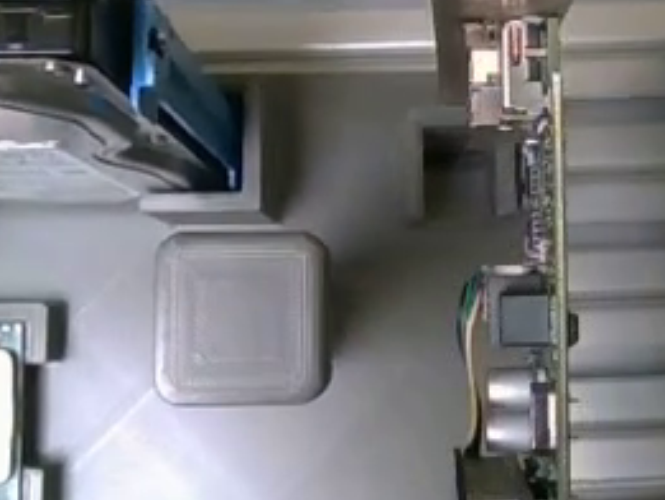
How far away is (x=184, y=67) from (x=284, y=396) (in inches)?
3.24

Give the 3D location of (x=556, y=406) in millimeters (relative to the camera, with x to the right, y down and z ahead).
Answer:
(31, 22, 139)

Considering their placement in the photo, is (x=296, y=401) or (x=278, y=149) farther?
(x=278, y=149)

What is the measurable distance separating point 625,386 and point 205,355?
180mm

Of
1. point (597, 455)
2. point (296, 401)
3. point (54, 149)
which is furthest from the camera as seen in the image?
point (597, 455)

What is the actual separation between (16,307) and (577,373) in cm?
17.1

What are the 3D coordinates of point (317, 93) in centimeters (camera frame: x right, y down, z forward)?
(-0.4, -4.9, 31.6)

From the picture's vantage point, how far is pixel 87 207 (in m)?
0.316

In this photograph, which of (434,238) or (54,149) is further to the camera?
(434,238)

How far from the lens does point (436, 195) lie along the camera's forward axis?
30.2cm

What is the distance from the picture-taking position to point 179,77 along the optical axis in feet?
0.702

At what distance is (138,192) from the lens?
0.278 meters

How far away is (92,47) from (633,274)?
0.651 ft

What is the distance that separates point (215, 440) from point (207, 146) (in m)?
0.101

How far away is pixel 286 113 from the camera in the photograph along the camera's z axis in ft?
1.035

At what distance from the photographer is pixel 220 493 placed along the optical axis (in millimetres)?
308

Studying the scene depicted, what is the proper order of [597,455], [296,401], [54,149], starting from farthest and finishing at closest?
[597,455] → [54,149] → [296,401]

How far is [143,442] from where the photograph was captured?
1.019ft

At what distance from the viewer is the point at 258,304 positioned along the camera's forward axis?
0.556 feet

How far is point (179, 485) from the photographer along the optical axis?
309 millimetres

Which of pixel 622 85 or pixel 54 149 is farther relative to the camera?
pixel 622 85

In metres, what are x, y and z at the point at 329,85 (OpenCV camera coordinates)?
(0.000, -0.052, 0.316)

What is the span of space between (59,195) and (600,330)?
0.546ft
